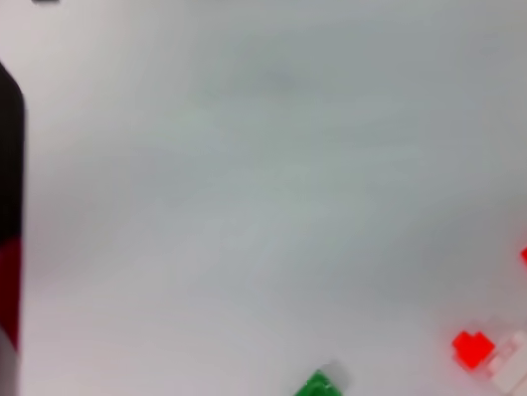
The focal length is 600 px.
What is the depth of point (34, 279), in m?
0.318
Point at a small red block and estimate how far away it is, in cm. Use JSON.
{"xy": [473, 350], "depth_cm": 28.5}
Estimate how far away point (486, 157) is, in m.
0.322
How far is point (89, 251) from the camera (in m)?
0.322
